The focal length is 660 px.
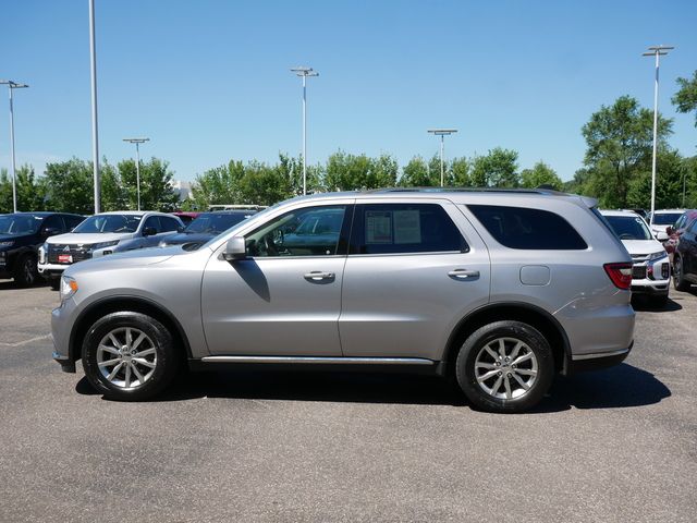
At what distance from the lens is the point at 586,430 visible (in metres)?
4.88

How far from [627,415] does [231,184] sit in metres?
68.4

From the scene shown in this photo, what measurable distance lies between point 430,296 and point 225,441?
74.3 inches

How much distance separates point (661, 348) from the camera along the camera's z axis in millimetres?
7906

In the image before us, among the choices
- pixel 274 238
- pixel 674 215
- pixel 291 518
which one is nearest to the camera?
pixel 291 518

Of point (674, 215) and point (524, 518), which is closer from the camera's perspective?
point (524, 518)

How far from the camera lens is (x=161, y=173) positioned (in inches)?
2815

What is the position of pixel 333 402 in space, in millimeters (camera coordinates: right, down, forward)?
(-125, 1195, 5590)

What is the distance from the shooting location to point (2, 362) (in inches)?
278

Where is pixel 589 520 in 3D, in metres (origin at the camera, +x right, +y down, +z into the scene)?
(1.26, 1.36, 3.46)

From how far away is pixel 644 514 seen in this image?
3514 mm

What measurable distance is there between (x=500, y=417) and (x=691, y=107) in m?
55.6

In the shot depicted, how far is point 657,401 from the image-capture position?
223 inches

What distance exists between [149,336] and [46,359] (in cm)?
248

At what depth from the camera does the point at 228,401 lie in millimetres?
5609

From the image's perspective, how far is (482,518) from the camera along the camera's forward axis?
3.48 meters

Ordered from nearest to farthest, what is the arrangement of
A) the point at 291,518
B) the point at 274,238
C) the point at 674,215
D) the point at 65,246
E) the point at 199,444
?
the point at 291,518, the point at 199,444, the point at 274,238, the point at 65,246, the point at 674,215

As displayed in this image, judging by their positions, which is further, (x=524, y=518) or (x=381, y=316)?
(x=381, y=316)

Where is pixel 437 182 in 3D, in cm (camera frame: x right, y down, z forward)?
(922, -820, 6856)

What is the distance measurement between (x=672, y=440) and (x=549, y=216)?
191 cm

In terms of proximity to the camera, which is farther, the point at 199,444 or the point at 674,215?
the point at 674,215

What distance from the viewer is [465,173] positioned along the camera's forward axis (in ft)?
230

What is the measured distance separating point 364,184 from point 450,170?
39.2 feet
